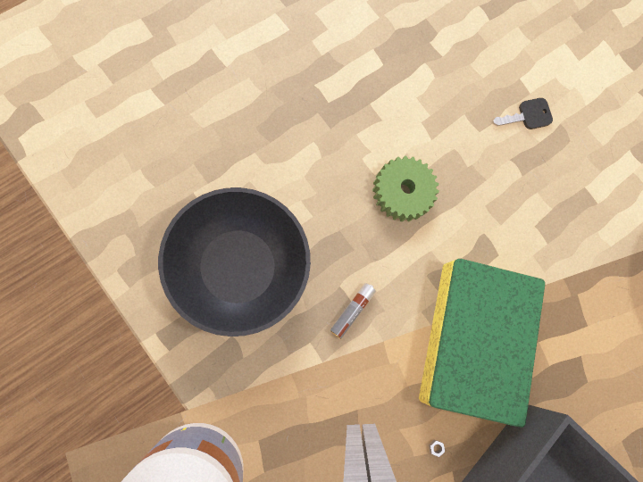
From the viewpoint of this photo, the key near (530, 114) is 42.5 cm away.
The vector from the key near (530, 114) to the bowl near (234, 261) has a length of 26.9 cm.
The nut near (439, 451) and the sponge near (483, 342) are 8.5 cm apart.
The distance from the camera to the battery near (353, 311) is 37.1 cm.
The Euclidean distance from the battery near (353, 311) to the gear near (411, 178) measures 10.9 cm.
